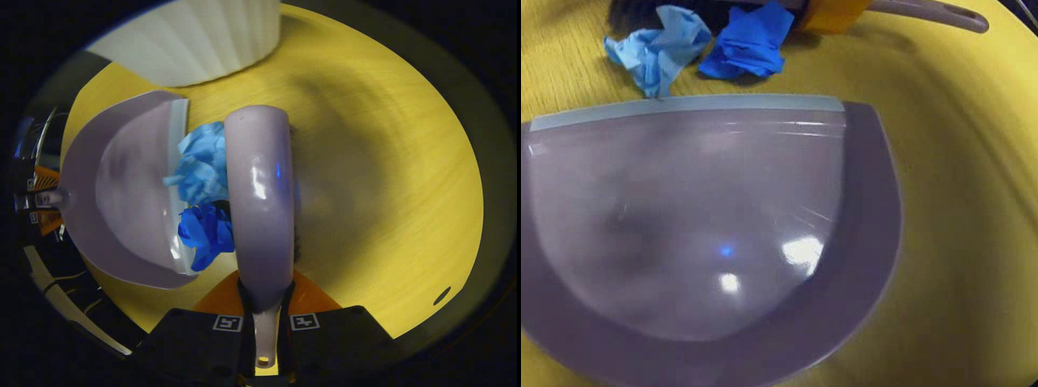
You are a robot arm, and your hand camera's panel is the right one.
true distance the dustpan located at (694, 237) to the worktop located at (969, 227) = 7.6 inches
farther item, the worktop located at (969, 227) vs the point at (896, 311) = The worktop located at (969, 227)
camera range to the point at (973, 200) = 9.0 inches
